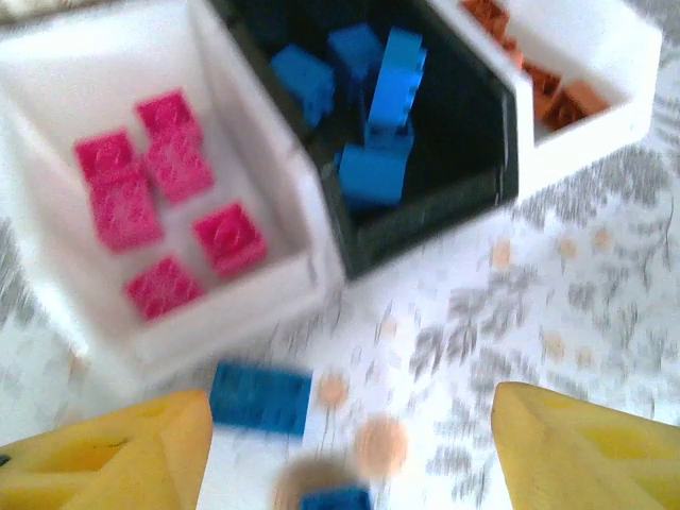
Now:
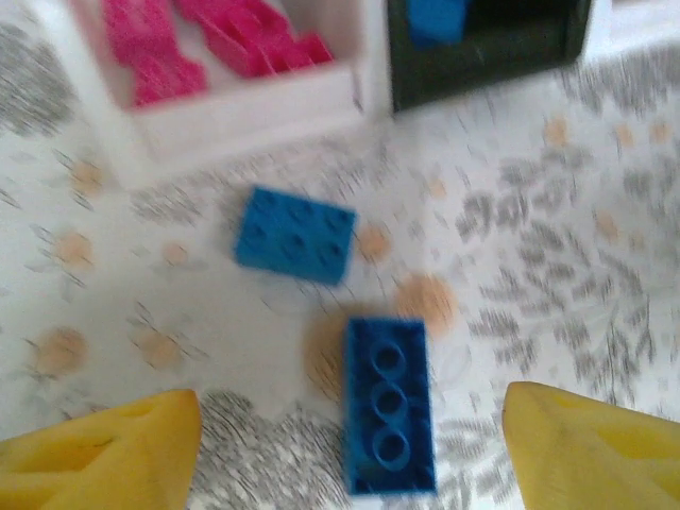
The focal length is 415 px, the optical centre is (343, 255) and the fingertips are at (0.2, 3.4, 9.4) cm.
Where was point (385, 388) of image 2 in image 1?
out of view
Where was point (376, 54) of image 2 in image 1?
[324, 244]
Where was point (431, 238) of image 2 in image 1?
[386, 379]
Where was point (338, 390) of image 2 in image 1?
out of view
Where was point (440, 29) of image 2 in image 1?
[384, 192]
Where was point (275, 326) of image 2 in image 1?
[246, 483]
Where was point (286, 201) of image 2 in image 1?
[251, 373]
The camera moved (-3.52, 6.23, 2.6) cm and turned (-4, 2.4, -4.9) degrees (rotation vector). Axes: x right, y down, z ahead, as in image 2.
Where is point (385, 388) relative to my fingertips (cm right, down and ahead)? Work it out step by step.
In image 1: out of view, so can't triangulate
Estimated depth ≈ 15.6 cm
Right of the camera = (x - centre x) * depth / focal length = (385 - 343) * 15.6 / 415 = 1.6 cm
Down from the camera = (y - centre y) * depth / focal length = (388 - 255) * 15.6 / 415 = 5.0 cm
Offset = (right, down, depth) - fingertips = (1.6, 5.0, 15.6) - (0.2, 3.4, 9.4) = (1.4, 1.6, 6.2) cm
Between the fingers? no
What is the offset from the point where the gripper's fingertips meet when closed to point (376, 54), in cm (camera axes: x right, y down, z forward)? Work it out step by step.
In image 1: (324, 244)
Lens distortion: small
Without the rotation = (324, 244) rotated by (4, -2.4, 4.9) degrees = (309, 213)
Disparity in y = 213 - 54 = 159 px
Pixels from centre = 213 - 255 = -42 px
Depth = (focal length * move down - pixels from centre * move ahead) / disparity = (415 * 6.23 - (-42) * 2.6) / 159 = (2585.45 - (-109.2)) / 159 = 2694.65 / 159 = 16.9 cm
Right of the camera = (x - centre x) * depth / focal length = (376 - 343) * 16.9 / 415 = 1.3 cm
Down from the camera = (y - centre y) * depth / focal length = (54 - 255) * 16.9 / 415 = -8.2 cm
Offset = (right, down, depth) - fingertips = (1.3, -8.2, 16.9) - (0.2, 3.4, 9.4) = (1.1, -11.6, 7.5) cm
Between the fingers? no
